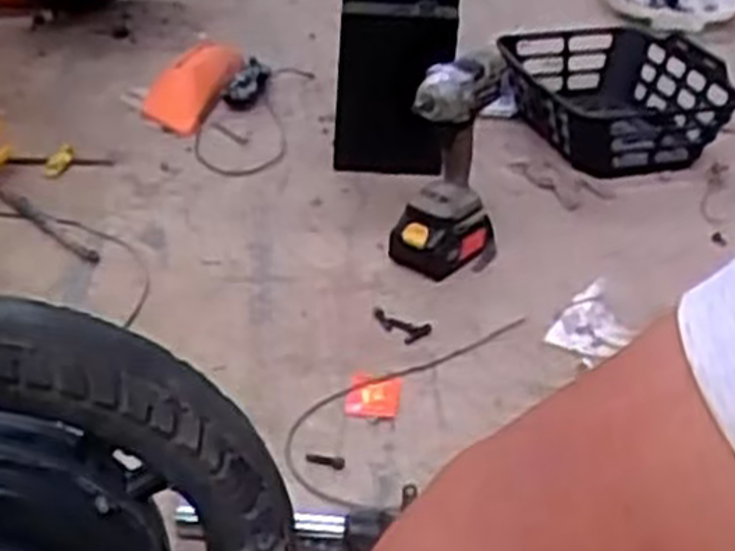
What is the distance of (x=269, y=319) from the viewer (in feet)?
4.090

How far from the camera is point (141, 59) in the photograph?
2228mm

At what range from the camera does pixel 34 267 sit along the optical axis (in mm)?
1295

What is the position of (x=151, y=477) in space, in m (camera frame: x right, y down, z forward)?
(-0.121, 0.113, 0.583)

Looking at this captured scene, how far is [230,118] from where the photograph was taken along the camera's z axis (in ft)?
5.947

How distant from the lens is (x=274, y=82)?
2.014m

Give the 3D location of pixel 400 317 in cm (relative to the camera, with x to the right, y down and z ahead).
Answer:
(3.8, 5.0, 126.3)

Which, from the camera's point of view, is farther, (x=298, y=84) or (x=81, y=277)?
(x=298, y=84)

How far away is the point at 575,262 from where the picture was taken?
4.795 ft

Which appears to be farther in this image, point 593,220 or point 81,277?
point 593,220

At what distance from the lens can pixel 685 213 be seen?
1564mm

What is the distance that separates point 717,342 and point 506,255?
120.6 centimetres

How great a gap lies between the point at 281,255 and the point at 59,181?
0.370 m

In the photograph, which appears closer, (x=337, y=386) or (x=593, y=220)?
(x=337, y=386)

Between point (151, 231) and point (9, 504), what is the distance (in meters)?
0.848

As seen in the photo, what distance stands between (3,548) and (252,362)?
594 mm

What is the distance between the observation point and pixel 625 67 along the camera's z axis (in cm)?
192.1

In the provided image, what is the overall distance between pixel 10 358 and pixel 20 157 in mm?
1103

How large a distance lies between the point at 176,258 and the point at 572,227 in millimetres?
572

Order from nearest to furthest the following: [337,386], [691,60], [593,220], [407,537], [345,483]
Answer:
1. [407,537]
2. [345,483]
3. [337,386]
4. [593,220]
5. [691,60]

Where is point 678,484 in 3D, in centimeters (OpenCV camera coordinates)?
(6.5, 4.4, 22.8)

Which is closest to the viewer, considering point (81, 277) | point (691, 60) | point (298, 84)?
point (81, 277)

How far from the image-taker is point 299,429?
1.068 m
